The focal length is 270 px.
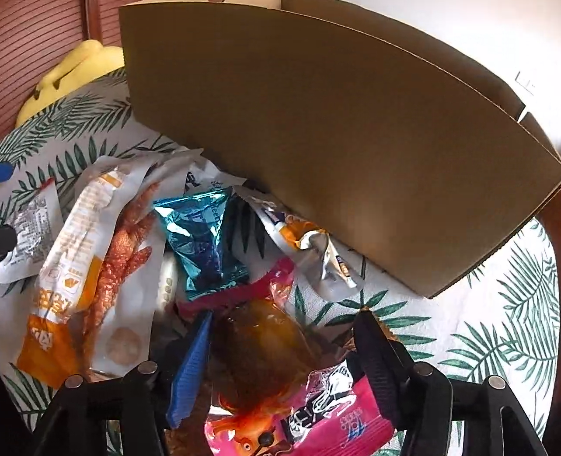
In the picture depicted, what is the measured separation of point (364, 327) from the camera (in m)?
0.10

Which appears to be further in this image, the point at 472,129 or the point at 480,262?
the point at 480,262

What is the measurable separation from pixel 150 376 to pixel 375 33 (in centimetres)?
35.5

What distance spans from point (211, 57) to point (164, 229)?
9.7 cm

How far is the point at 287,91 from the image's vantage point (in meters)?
0.12

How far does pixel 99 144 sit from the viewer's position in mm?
201

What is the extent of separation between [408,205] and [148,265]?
0.13 m

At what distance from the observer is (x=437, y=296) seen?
0.15m

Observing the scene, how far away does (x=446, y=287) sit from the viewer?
135 millimetres

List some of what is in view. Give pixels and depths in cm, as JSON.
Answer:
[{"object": "pink packet", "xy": [292, 446], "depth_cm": 7.7}]

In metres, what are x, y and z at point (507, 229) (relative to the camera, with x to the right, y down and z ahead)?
(0.102, -0.002, 0.089)

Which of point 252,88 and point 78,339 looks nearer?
point 78,339

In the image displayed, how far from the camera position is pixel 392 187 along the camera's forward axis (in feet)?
0.39

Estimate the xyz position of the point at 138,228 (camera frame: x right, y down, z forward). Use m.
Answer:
(-0.075, -0.001, 0.129)

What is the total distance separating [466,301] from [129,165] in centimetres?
24.6

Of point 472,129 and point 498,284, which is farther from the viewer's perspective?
point 498,284

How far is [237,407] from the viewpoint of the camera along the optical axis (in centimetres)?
7.9

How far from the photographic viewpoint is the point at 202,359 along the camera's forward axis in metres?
0.09
